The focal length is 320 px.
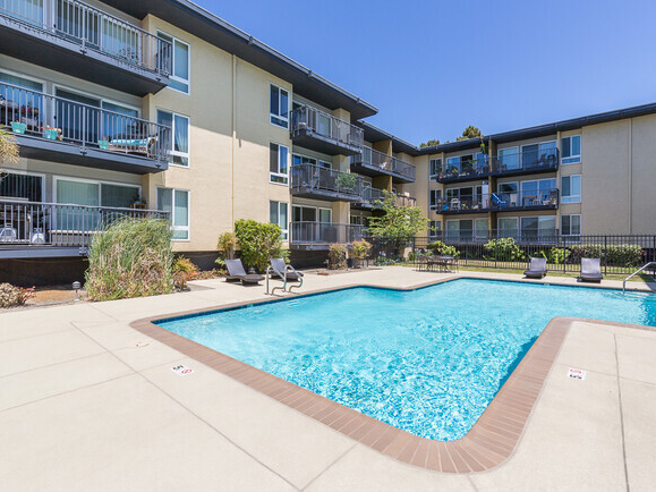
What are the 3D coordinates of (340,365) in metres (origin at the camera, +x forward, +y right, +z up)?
(5.07, 0.21, -1.89)

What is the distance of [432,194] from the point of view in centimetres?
2799

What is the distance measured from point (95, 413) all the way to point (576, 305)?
35.8 feet

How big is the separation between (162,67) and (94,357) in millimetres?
11605

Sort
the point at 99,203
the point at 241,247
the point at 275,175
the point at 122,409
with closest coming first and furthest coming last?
the point at 122,409 → the point at 99,203 → the point at 241,247 → the point at 275,175

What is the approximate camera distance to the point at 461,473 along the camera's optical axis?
213 centimetres

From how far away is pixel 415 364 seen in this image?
5.04 meters

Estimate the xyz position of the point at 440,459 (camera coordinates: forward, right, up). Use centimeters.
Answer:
(228, 81, -154)

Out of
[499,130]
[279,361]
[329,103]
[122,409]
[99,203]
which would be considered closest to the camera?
[122,409]

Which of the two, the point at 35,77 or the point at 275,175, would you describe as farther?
the point at 275,175

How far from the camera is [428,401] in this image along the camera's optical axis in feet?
13.0

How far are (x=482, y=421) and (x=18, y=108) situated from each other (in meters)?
13.4

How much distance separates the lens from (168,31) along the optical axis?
41.2 ft

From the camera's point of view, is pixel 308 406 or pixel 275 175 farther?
pixel 275 175

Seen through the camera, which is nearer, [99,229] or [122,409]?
[122,409]

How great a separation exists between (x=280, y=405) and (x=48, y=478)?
5.44ft

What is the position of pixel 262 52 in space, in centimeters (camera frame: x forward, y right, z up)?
(1439, -290, 861)

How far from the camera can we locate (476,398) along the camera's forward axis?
13.2 feet

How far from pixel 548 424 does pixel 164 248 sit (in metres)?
9.93

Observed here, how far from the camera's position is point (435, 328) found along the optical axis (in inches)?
277

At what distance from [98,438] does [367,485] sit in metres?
2.15

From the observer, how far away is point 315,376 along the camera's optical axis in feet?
15.4

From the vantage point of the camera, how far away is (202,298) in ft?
28.2
